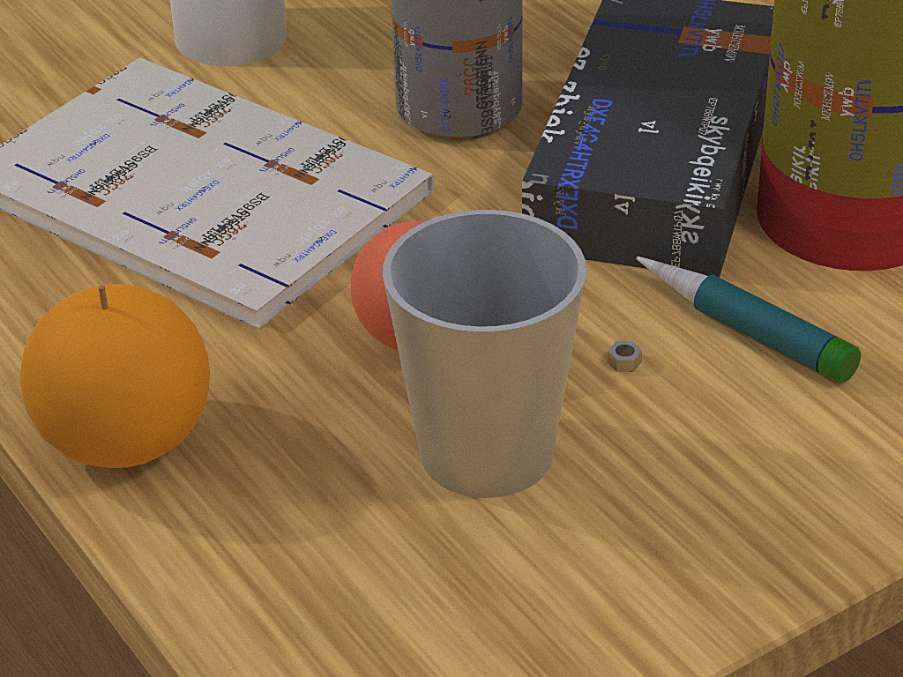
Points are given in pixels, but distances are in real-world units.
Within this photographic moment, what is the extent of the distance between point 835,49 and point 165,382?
1.031ft

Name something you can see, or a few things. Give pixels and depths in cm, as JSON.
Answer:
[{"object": "cup", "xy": [485, 372], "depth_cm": 77.9}, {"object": "box", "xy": [656, 132], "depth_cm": 96.3}]

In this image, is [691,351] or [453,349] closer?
[453,349]

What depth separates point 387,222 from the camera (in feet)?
3.210

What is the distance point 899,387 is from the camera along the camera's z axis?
2.883 ft

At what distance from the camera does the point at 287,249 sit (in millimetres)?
947

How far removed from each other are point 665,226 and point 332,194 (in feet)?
0.528

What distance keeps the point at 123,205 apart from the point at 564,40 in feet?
0.880

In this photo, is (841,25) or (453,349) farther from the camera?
(841,25)

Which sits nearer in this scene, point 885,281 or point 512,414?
point 512,414

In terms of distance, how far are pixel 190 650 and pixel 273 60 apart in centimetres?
42.0

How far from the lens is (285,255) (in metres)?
0.944

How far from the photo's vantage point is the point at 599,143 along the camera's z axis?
0.957m

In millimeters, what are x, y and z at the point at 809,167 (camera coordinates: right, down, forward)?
(158, -76, 920)

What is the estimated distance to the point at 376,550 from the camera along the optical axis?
809 mm

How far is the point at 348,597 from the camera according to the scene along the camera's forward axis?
789mm

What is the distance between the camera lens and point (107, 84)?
1062 millimetres

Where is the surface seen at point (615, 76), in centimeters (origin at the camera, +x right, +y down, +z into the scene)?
(7.9, -12.6, 100.2)
